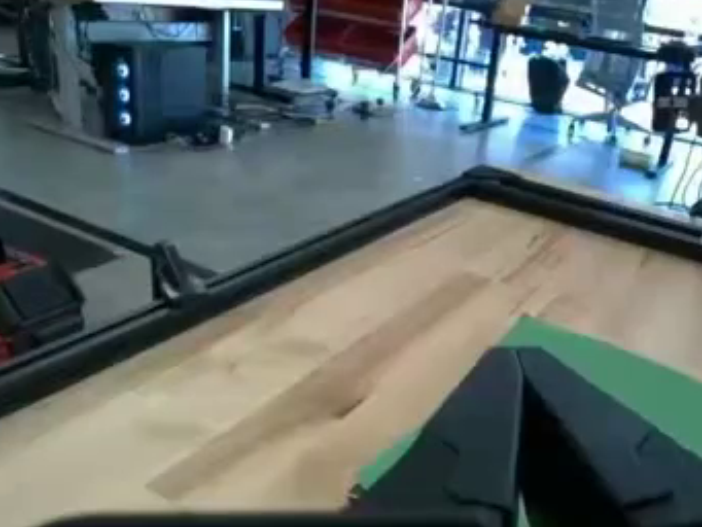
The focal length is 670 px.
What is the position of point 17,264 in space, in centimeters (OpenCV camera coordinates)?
(-62.1, 0.2, 138.1)

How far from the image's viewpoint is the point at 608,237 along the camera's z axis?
0.715 m

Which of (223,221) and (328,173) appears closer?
(223,221)

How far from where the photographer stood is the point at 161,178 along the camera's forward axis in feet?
10.527

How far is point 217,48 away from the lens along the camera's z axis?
13.131 ft

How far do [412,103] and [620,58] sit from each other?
164.1 cm

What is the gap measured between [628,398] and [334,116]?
4436 millimetres

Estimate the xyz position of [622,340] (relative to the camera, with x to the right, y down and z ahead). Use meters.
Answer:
(0.214, 0.061, 0.500)

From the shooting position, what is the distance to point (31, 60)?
13.764 feet

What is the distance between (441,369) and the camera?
0.448 metres

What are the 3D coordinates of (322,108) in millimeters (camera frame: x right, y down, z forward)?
(-176, -1059, 4641)

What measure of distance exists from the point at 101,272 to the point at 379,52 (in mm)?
3303

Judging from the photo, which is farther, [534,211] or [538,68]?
[538,68]

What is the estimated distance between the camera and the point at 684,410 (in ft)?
1.343

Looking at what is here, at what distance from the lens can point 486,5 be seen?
14.788 ft

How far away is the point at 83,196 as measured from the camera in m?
2.912

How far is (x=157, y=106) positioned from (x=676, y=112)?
3.425 metres

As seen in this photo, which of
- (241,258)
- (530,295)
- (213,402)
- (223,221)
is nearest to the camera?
(213,402)

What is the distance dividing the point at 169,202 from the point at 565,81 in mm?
2930

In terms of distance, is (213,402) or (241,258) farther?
(241,258)

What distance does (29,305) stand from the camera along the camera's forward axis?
1306mm

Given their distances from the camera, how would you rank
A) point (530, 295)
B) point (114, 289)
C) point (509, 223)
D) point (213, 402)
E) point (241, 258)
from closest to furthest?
1. point (213, 402)
2. point (530, 295)
3. point (509, 223)
4. point (114, 289)
5. point (241, 258)

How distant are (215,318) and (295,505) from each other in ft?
0.625
